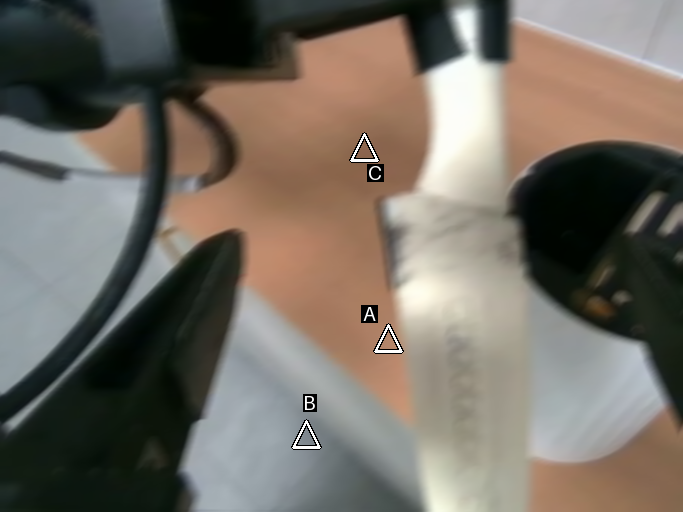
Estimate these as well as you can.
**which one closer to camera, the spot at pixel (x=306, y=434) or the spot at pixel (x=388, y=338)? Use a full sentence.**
From the camera's viewpoint, the closer of the spot at pixel (x=306, y=434) and the spot at pixel (x=388, y=338) is the spot at pixel (x=388, y=338).

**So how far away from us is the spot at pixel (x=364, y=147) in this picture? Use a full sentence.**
The spot at pixel (x=364, y=147) is at a depth of 24.6 in.

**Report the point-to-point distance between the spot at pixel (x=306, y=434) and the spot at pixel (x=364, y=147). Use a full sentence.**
The estimated distance from the spot at pixel (x=364, y=147) to the spot at pixel (x=306, y=434) is 33.7 in.

